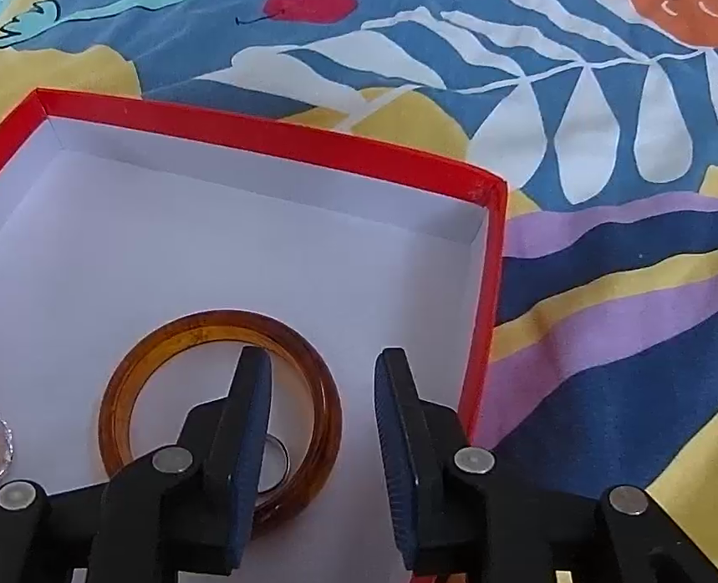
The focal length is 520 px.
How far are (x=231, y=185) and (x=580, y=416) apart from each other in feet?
0.509

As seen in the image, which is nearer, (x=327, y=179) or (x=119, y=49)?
(x=327, y=179)

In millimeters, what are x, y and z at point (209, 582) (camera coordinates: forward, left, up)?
(130, 42, -87)

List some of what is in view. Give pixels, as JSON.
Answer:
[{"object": "amber bangle", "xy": [318, 400]}]

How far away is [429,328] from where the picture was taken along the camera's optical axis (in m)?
0.175

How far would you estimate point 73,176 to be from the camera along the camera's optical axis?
0.207 m

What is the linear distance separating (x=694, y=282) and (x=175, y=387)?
19.8 cm

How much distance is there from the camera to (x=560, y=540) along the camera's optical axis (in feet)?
0.228

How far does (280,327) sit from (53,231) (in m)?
0.113

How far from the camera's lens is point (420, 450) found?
88 millimetres

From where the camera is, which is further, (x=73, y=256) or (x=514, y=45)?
(x=514, y=45)

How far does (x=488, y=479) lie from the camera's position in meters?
0.079

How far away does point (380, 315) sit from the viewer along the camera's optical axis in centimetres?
17.9

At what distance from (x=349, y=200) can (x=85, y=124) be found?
123mm

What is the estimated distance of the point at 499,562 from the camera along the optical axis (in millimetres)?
62

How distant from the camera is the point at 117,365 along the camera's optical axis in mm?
164

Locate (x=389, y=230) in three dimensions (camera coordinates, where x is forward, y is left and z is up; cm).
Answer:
(19.5, -1.2, 2.3)

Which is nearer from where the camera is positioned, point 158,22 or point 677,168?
point 677,168
